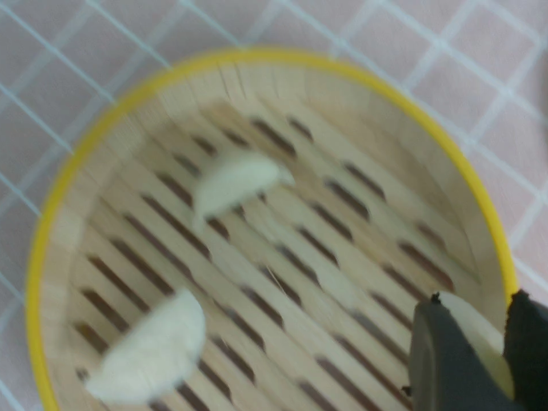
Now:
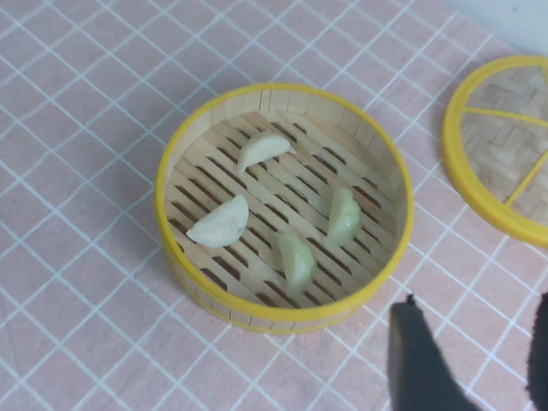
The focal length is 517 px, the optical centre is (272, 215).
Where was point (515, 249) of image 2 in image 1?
out of view
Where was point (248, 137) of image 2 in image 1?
[210, 152]
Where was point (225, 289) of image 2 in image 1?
out of view
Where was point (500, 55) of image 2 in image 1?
out of view
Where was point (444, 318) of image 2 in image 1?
out of view
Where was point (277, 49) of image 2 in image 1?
out of view
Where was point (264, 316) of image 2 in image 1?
out of view
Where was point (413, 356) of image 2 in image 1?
on the gripper
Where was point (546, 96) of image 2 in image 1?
out of view
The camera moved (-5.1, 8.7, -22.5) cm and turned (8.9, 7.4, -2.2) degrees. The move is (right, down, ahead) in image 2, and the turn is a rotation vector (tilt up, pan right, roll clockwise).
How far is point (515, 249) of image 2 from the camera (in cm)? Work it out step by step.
In image 1: out of view, so can't triangulate
Depth by eye ≈ 50.9 cm
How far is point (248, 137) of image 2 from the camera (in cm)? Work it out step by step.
In image 1: (210, 152)
Lens distortion: small
Without the rotation = (210, 152) rotated by (-8.9, -7.4, 2.2) degrees = (142, 229)
Parallax in x = 142 - 248 = -106 px
Pixels from centre = 142 - 272 = -130 px
Depth = (focal length * move right - pixels from centre * move ahead) / parallax = (517 * (-5.1) - (-130) * (-22.5)) / (-106) = (-2636.7 - 2925) / (-106) = -5561.7 / (-106) = 52.5 cm
